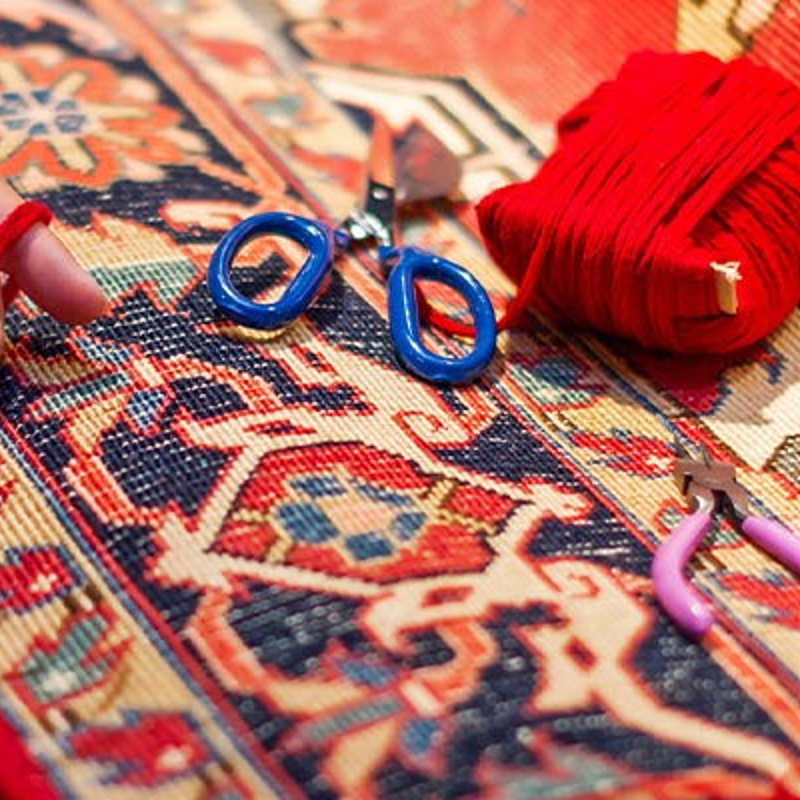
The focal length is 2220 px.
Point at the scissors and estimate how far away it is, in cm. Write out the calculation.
Location: (389, 255)
Endpoints: (235, 227), (495, 323)
Span in pixels = √((495 - 235)² + (323 - 227)²) = 277 px
Physical span ≈ 8.9 cm
Distance = focal length · physical span / span in pixels = 2220 · 8.9 / 277 = 71.3 cm
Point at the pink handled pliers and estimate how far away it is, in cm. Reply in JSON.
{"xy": [755, 529], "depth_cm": 64.7}
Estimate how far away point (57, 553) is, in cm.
61.8
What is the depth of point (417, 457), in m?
0.657
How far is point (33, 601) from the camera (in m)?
0.610
